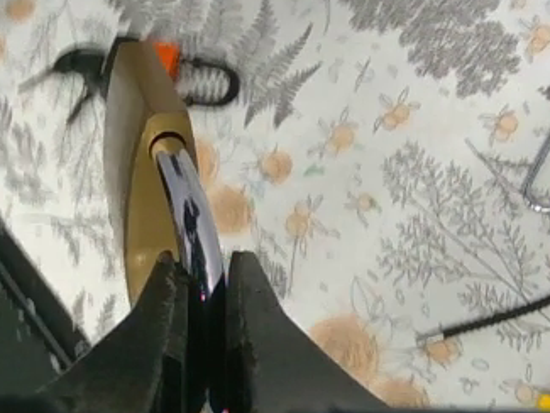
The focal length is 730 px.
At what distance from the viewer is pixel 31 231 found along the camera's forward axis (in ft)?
1.51

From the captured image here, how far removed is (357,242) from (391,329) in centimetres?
5.2

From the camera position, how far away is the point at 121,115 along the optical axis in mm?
176

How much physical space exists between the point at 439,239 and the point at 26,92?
0.28m

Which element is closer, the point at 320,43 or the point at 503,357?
the point at 503,357

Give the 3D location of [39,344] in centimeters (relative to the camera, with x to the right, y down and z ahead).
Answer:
(-14.5, 8.4, 44.3)

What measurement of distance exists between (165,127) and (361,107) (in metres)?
0.30

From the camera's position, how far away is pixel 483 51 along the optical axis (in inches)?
17.54

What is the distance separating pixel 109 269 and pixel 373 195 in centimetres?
16.6

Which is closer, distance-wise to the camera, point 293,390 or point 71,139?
point 293,390

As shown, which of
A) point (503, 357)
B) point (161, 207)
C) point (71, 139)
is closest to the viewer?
point (161, 207)

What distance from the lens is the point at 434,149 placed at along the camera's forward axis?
1.432 feet

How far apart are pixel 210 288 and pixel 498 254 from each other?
327 millimetres

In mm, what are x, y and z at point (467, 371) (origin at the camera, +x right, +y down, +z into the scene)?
(103, 88, 408)

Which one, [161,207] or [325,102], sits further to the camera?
[325,102]

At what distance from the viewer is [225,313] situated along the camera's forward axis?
0.344 feet

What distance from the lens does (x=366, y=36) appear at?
458 mm

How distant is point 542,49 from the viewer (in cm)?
44.1

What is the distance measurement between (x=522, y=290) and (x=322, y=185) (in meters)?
0.12

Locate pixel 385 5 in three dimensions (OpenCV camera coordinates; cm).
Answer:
(6.8, -12.6, 46.1)

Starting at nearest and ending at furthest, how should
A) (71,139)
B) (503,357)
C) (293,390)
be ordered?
(293,390) → (503,357) → (71,139)

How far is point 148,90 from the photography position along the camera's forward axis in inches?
6.59

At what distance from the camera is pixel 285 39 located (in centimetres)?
46.5
